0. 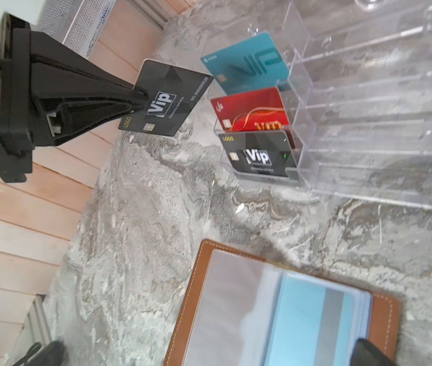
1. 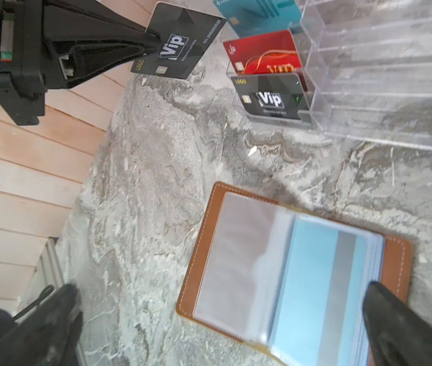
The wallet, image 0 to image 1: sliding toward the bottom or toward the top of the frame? toward the top
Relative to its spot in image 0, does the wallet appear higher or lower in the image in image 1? higher
